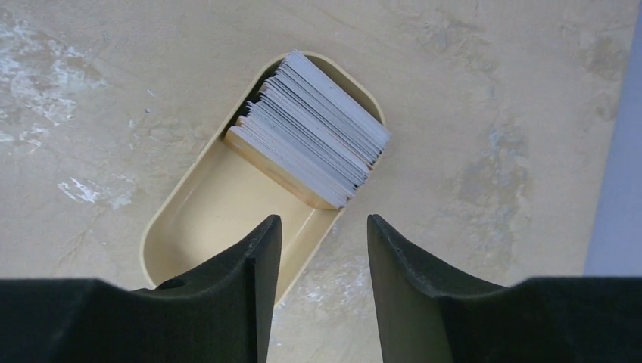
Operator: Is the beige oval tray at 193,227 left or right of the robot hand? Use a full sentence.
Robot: To bring the tool in line with the beige oval tray at 193,227, nudge it left.
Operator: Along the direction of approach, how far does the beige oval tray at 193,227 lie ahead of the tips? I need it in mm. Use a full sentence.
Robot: The beige oval tray at 193,227 lies ahead of the gripper tips, along the gripper axis, by 50 mm.
